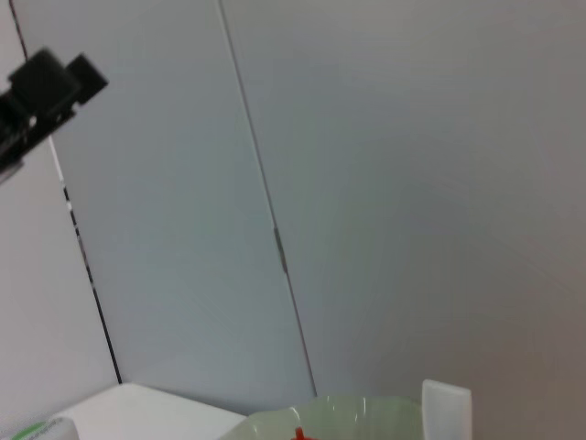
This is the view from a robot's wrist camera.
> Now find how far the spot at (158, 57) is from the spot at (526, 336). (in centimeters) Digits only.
45.4
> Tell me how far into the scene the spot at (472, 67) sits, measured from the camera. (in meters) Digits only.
0.382
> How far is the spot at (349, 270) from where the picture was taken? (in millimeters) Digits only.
499
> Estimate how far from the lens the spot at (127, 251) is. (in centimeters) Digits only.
74.4
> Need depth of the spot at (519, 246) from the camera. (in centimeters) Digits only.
38.8
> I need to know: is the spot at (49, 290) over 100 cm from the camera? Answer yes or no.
No
